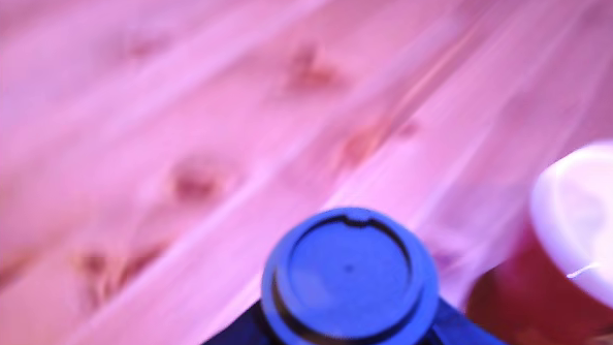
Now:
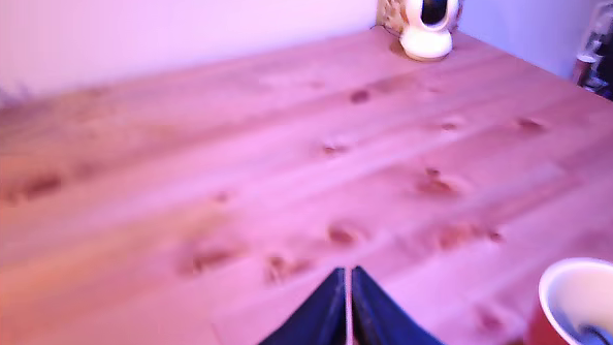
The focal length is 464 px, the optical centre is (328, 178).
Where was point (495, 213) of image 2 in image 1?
[402, 97]
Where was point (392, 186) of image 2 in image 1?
[254, 88]
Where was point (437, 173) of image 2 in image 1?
[310, 58]
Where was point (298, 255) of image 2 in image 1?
[132, 240]
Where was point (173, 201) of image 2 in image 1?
out of view
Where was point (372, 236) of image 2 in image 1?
[244, 174]
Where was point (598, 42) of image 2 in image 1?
out of view
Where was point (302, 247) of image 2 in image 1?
[136, 224]
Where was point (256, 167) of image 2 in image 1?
[21, 101]
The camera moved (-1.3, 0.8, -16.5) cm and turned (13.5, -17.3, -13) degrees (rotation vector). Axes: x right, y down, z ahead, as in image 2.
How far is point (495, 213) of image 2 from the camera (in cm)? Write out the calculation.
In image 1: (402, 97)
Lens distortion: small
Without the rotation = (402, 97) rotated by (-13.5, 17.3, 13) degrees = (562, 242)
Parallax in x = 562 − 495 = 67 px
Pixels from centre = 562 − 328 = 234 px
Depth = (focal length × move right − pixels from centre × move ahead) ÷ parallax = (464 × (-1.3) − 234 × (-16.5)) ÷ 67 = (-603.2 − (-3861)) ÷ 67 = 3257.8 ÷ 67 = 48.6 cm
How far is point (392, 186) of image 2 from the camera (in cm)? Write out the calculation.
In image 1: (254, 88)
Lens distortion: small
Without the rotation = (254, 88) rotated by (-13.5, 17.3, 13) degrees = (404, 200)
Parallax in y = 200 − 186 = 14 px
Pixels from centre = 200 − 178 = 22 px
Depth = (focal length × move down − pixels from centre × move ahead) ÷ parallax = (464 × 0.8 − 22 × (-16.5)) ÷ 14 = (371.2 − (-363)) ÷ 14 = 734.2 ÷ 14 = 52.4 cm
